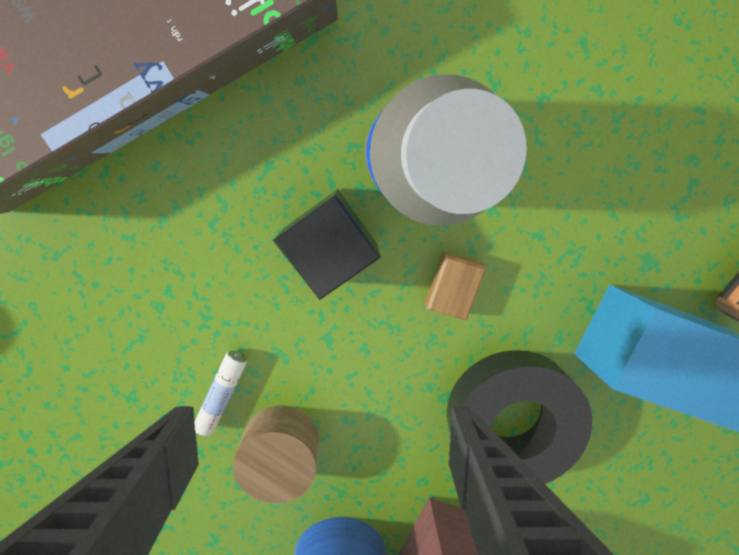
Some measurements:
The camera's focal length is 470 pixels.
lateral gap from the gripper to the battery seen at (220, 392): 5.8 centimeters left
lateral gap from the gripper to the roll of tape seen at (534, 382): 9.0 centimeters right
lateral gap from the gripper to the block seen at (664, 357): 13.8 centimeters right
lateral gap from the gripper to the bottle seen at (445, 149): 3.0 centimeters right
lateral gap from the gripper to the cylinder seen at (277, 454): 3.0 centimeters left
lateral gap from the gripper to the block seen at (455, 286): 5.2 centimeters right
